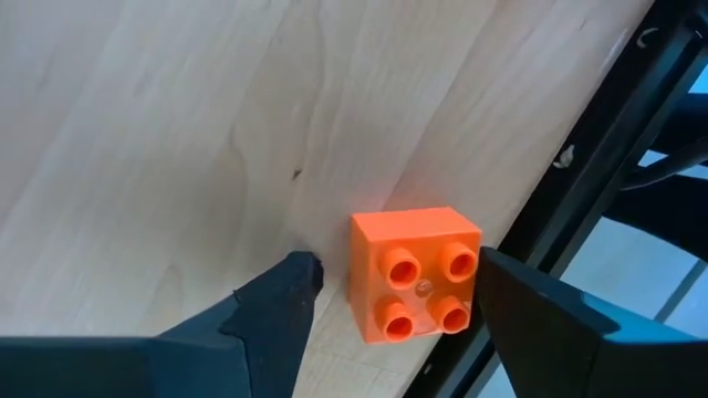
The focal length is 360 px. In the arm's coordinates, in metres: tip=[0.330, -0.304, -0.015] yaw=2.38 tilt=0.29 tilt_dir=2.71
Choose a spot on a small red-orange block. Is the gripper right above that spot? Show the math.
Small red-orange block: at (415, 274)
Where the gripper would land: (390, 265)
Gap right in the picture ~ -0.002 m
Gap up in the picture ~ 0.008 m (as if seen from straight overhead; perspective puts the point's pixel below the landing spot)
Picture right, in the arm's axes = (cos(yaw), sin(yaw)) = (cos(2.38), sin(2.38)) = (-0.724, 0.690)
Picture up, in the arm's axes = (-sin(yaw), cos(yaw)) = (-0.690, -0.724)
Move = gap right * picture right + gap up * picture up = -0.002 * (-0.724, 0.690) + 0.008 * (-0.690, -0.724) = (-0.004, -0.007) m
Target = tip + move = (0.330, -0.304) + (-0.004, -0.007) = (0.326, -0.311) m
Length of the move = sqrt((-0.004)**2 + (-0.007)**2) = 0.008 m
Lined up (within 0.02 m)? 0.008 < 0.02, so yes
